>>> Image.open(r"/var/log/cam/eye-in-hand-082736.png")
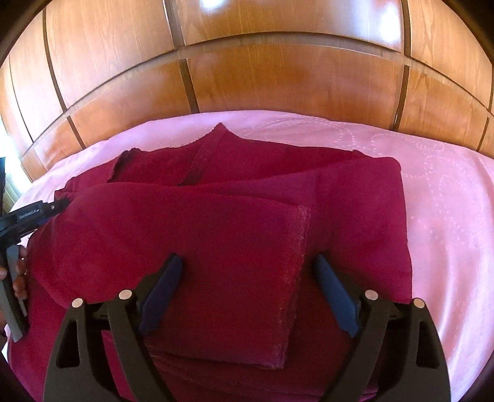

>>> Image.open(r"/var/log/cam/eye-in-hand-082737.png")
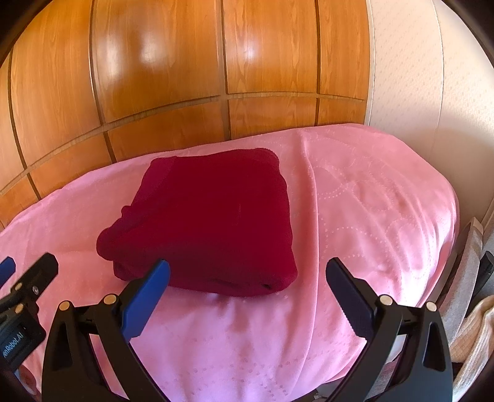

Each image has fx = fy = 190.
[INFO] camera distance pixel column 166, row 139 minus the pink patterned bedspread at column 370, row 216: 238 mm
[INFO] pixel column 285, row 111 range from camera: 530 mm
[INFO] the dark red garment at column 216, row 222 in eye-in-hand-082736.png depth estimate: 110 mm
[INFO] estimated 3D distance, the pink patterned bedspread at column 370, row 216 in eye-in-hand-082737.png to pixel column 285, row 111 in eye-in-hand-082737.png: 444 mm
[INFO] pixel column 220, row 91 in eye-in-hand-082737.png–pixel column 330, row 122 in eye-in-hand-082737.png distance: 416 mm
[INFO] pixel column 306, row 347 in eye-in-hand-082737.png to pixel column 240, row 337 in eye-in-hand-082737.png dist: 51 mm
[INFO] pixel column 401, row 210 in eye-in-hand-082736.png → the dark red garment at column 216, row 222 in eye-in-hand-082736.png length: 126 mm
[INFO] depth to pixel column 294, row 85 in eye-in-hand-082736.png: 257 mm
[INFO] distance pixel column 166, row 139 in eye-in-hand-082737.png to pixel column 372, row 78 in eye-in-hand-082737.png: 826 mm
